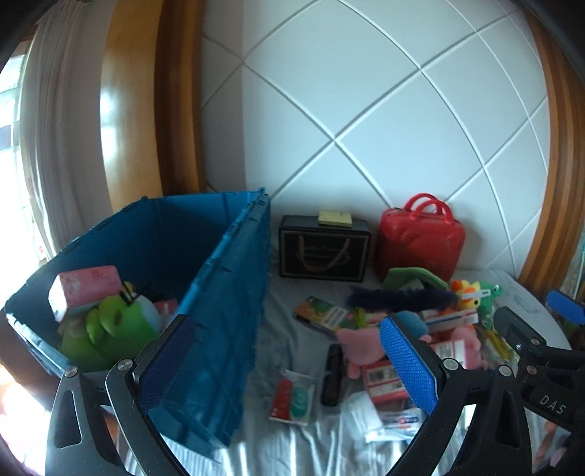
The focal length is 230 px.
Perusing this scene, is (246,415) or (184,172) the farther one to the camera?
(184,172)

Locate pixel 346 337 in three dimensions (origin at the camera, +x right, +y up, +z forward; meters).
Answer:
(0.113, -0.171, 0.410)

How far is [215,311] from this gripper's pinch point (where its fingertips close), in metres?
0.117

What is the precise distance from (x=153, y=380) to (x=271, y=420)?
0.387 m

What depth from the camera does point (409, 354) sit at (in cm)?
7.8

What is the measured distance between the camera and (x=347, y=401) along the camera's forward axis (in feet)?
1.183

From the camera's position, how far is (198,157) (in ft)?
2.124

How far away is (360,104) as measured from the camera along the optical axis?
0.579m

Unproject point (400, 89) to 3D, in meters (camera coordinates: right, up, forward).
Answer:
(0.362, 0.521, 0.525)

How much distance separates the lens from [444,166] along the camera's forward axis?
2.024ft

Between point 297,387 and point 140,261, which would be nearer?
point 297,387

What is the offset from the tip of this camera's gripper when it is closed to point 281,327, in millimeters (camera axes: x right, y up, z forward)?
(-18, -161, 423)

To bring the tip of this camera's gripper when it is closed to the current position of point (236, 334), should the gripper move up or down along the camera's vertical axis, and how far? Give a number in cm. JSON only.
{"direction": "down", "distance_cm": 7.4}

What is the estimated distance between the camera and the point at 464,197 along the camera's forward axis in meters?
0.647

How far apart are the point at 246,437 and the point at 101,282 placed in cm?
36.0

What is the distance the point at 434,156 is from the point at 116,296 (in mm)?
913

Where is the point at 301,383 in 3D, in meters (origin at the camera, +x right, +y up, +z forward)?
(0.025, -0.265, 0.395)

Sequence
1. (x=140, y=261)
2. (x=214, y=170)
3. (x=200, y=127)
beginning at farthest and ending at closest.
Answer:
(x=214, y=170)
(x=200, y=127)
(x=140, y=261)

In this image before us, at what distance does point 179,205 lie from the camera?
0.620 m

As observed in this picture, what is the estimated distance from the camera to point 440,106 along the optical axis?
0.518 metres

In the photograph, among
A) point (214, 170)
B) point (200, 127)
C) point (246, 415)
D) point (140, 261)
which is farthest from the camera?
point (214, 170)

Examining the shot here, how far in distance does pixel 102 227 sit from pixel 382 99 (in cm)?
88.2

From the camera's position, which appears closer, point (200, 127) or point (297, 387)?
point (297, 387)

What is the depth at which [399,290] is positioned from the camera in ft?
1.823

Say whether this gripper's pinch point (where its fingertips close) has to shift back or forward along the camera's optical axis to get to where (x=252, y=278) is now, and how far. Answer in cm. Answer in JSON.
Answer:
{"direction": "forward", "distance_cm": 24.8}

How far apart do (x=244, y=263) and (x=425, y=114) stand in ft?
2.412

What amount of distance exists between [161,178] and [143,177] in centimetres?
8.2
